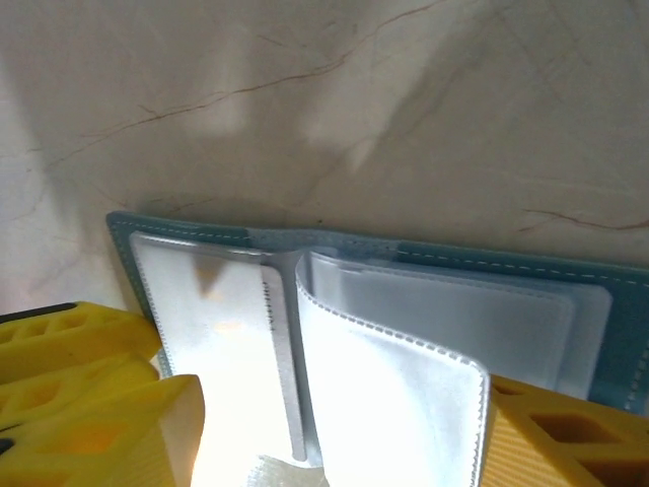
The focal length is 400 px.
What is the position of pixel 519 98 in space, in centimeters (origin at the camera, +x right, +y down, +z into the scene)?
(4.0, -2.9, 7.9)

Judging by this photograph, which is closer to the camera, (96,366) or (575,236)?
(575,236)

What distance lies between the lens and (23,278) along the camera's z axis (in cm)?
19.5

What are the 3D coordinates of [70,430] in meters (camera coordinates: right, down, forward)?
(-0.044, 0.033, 0.069)

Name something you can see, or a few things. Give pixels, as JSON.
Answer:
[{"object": "raised clear leaf", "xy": [390, 396]}]

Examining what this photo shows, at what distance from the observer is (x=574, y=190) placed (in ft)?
0.269

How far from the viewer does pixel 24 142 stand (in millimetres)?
148

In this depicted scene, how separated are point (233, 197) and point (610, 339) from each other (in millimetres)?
101

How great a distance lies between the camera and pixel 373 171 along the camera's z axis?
98mm

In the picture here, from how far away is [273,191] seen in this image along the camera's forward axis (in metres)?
0.113

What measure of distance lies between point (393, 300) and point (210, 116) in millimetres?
71

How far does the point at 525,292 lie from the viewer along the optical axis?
0.286 feet

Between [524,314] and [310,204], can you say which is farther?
[310,204]

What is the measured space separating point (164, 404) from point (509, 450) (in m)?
0.062

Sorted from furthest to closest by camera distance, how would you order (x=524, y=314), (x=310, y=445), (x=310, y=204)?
(x=310, y=445) → (x=310, y=204) → (x=524, y=314)

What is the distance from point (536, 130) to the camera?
80 millimetres

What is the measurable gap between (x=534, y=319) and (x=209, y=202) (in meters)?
0.095

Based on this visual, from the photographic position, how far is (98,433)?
0.237ft
